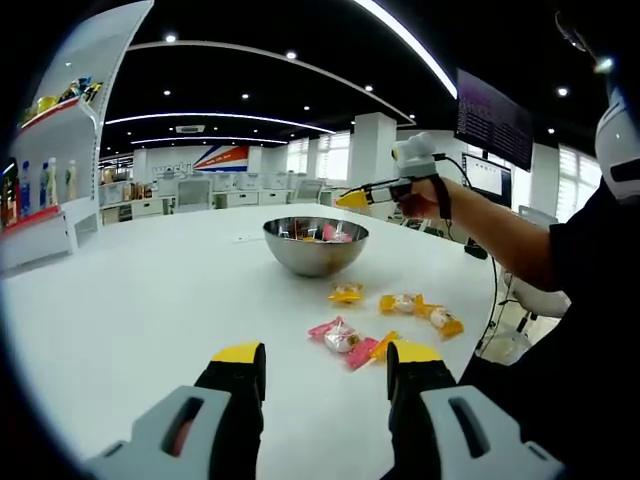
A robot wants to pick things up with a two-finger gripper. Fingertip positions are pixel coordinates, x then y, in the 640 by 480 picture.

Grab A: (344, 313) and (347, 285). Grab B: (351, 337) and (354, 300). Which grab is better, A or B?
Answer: A

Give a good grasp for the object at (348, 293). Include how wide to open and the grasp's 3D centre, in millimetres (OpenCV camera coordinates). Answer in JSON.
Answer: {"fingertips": [[328, 293], [364, 298]], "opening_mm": 58, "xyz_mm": [32, 84, 331]}

